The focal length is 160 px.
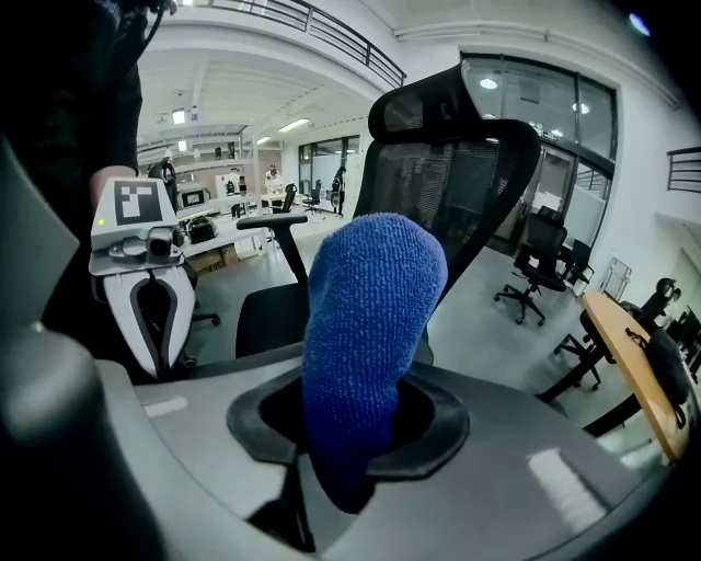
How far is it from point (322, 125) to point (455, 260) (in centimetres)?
587.4

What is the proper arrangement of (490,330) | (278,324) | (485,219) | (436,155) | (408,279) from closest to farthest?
(408,279) → (485,219) → (436,155) → (278,324) → (490,330)

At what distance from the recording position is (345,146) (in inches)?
174.69

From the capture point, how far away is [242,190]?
171.6cm

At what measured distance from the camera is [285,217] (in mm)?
536

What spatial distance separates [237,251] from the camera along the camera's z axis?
6.616ft

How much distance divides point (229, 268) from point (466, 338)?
250.7cm

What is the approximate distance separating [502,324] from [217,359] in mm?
2336

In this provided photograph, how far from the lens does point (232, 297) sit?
1312mm

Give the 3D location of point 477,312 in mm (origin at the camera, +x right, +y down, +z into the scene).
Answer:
(1258, 389, 1393)

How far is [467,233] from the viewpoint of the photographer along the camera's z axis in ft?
0.84

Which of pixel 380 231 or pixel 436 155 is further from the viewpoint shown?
pixel 436 155

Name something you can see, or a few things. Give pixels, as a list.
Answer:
- mesh backrest (449, 144)

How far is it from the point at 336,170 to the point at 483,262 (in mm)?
4975

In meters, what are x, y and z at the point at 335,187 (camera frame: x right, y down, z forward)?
(-0.458, -2.671, 4.808)

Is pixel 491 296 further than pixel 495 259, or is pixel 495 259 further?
pixel 495 259

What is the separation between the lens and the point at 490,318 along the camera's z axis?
1.32 metres

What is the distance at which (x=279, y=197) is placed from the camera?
3.71 meters
